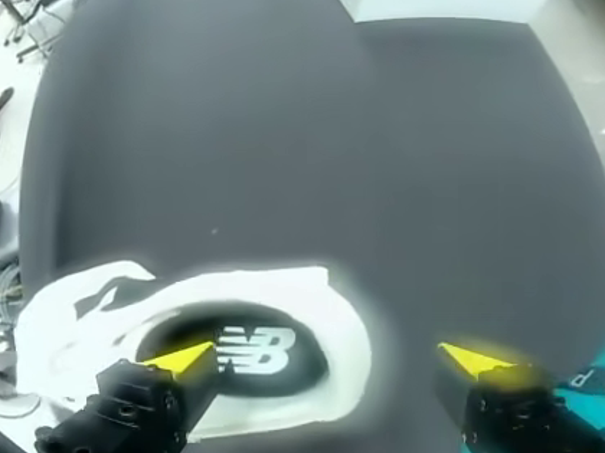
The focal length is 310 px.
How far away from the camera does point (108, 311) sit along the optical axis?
20.9 cm

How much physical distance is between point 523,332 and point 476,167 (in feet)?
0.524

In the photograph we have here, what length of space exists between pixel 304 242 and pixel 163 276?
0.375ft

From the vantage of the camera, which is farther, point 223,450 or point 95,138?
point 95,138

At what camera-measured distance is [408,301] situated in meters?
0.216

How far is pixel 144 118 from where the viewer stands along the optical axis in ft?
0.798

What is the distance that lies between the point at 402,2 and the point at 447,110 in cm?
12.9

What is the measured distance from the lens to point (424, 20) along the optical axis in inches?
10.53

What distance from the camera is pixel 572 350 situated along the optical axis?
204 millimetres

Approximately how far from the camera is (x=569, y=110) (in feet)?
0.834

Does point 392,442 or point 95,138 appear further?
point 95,138

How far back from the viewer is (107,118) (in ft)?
0.802

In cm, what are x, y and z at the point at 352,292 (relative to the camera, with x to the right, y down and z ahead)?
(3.6, 4.9, 21.7)

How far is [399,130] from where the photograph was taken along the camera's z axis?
24.1 cm

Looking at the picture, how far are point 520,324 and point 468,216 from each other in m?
0.113

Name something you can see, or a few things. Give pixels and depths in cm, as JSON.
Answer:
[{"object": "dark insole", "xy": [247, 353], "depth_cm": 17.3}]

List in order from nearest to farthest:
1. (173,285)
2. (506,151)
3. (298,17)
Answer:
1. (173,285)
2. (506,151)
3. (298,17)

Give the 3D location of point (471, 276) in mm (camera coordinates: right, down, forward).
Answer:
(138, 41, 219)
